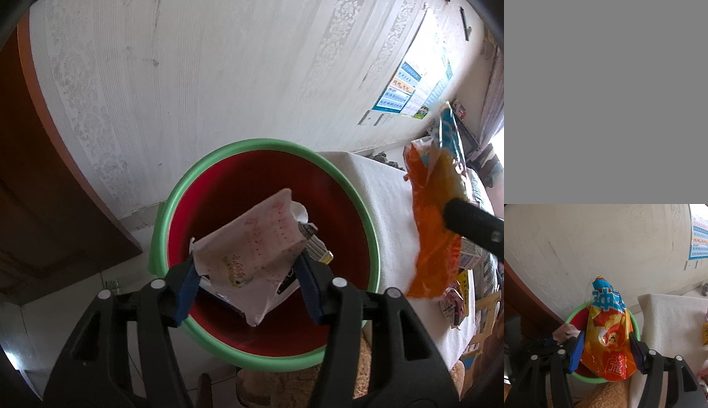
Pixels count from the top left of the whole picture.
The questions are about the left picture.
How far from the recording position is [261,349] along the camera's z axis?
133 millimetres

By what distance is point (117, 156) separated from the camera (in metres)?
0.335

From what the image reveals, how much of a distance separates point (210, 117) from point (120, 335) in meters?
0.405

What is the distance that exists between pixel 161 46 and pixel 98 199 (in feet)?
0.969

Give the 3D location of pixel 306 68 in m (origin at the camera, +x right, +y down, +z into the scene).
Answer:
(0.128, -0.300, 0.360)

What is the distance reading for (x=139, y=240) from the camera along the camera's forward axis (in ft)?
1.872

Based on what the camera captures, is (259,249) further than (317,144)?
No

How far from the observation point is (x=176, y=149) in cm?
41.3

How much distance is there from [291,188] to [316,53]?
0.331 metres

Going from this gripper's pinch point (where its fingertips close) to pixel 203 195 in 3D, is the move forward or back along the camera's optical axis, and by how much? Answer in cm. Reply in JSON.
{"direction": "forward", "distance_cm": 9.1}

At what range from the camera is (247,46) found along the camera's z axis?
0.885 feet

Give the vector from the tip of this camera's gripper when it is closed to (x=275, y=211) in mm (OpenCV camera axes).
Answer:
(13, -28, -30)

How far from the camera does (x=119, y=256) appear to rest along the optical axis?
0.469 m

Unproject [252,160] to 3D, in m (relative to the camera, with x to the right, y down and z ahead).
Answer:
(0.002, -0.045, 0.228)

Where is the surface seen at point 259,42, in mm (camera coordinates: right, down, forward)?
(15, -283, 268)

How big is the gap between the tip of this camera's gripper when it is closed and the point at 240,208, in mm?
162

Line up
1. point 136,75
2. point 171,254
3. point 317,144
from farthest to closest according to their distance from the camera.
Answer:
point 317,144 > point 136,75 > point 171,254

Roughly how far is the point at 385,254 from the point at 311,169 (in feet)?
0.544

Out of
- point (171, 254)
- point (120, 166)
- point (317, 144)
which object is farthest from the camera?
point (317, 144)

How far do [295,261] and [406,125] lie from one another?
1.590 metres

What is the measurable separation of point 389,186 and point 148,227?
2.283 feet

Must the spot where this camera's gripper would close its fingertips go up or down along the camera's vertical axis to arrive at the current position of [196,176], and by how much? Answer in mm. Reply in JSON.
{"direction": "up", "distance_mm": 56}

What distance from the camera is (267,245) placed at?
0.098 metres

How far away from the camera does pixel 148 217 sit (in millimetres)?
570

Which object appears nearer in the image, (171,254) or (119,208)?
(171,254)

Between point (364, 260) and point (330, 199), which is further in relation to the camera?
point (330, 199)

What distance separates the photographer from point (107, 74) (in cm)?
19.1
